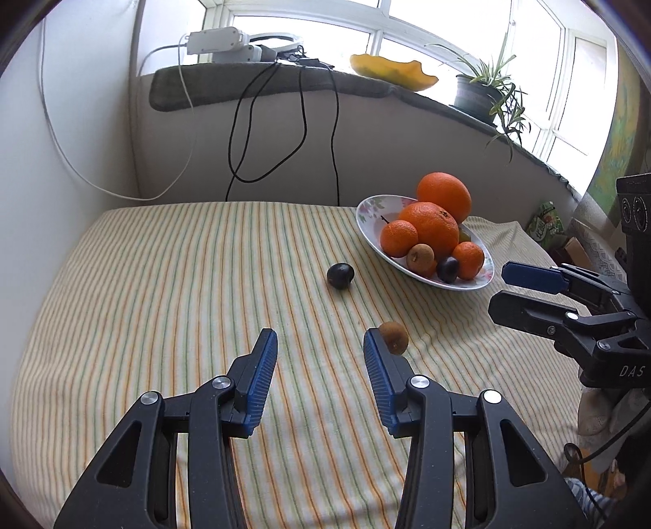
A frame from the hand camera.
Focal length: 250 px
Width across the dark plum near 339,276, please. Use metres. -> Somewhere near 0.023 metres.
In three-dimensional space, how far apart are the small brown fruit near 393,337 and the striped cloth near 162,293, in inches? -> It comes to 7.5 inches.
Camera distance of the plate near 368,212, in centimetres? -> Approximately 28.8 centimetres.
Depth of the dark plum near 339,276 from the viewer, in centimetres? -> Depth: 21.7 centimetres.
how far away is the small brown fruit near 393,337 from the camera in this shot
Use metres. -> Its depth is about 0.171 metres.
